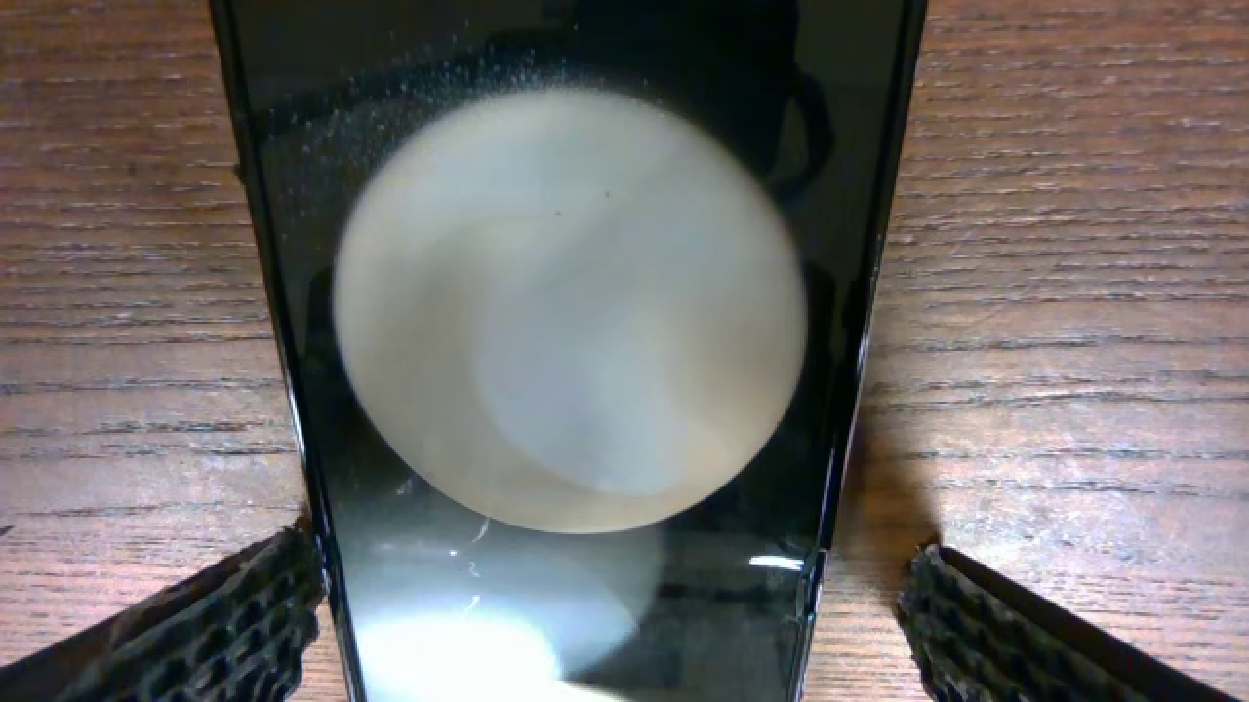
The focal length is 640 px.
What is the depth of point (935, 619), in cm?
9.3
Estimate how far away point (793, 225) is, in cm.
7.7
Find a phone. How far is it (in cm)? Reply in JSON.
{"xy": [656, 611], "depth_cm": 9.9}
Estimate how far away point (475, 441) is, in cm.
8.7
